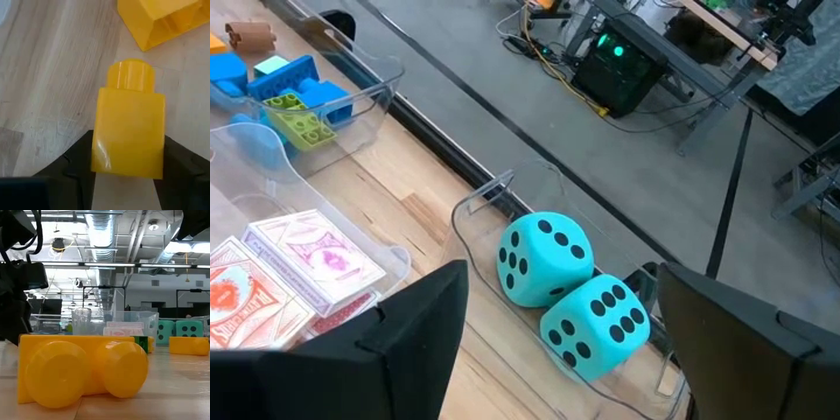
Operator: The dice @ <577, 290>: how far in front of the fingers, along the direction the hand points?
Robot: 8.9 inches
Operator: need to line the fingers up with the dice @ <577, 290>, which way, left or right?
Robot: Right
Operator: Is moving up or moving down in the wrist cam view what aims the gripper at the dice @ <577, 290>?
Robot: Down
